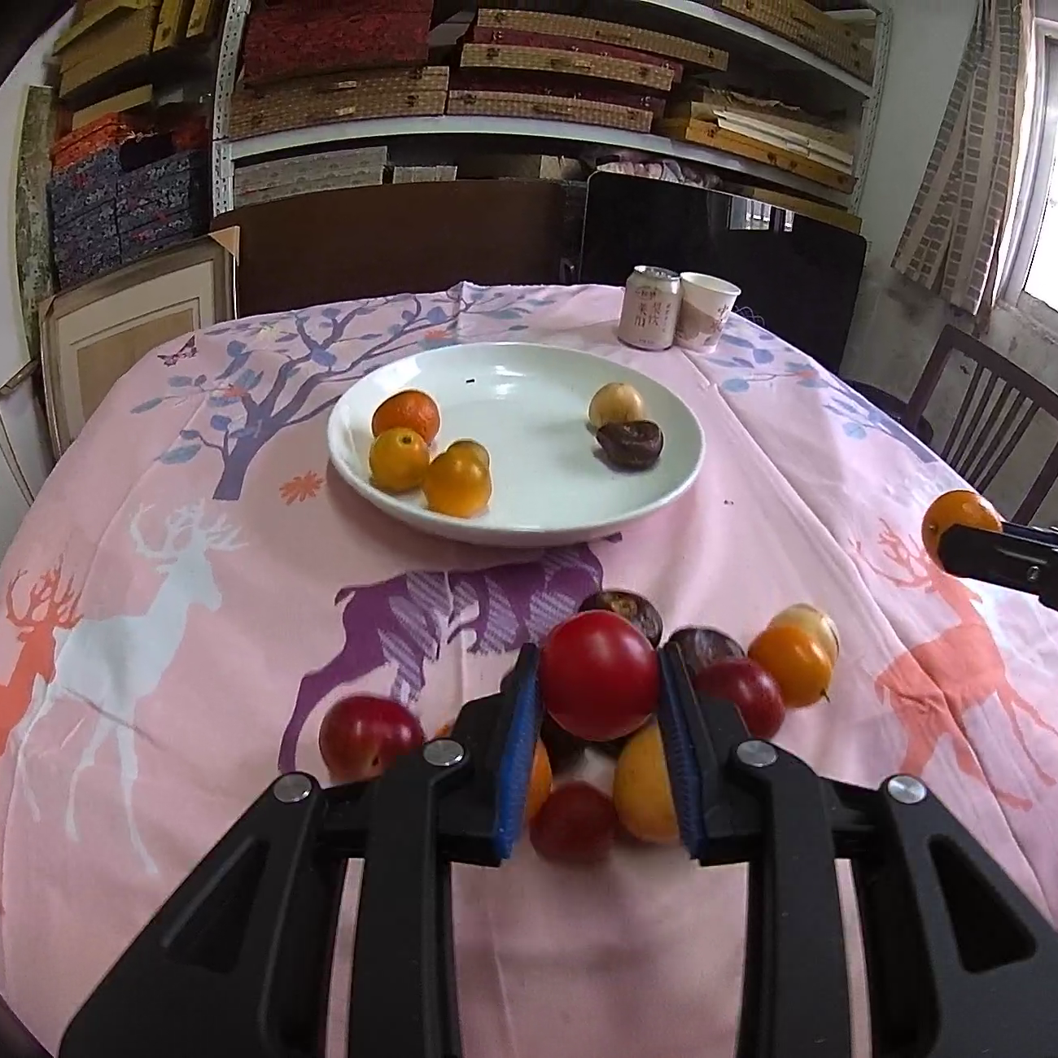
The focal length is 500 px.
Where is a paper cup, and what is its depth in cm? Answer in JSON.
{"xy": [706, 295], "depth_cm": 50.5}
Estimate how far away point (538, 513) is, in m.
0.292
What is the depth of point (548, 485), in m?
0.316
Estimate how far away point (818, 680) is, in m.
0.191
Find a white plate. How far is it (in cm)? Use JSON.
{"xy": [521, 398], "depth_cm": 39.7}
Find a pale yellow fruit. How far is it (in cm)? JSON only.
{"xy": [615, 402], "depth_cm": 35.1}
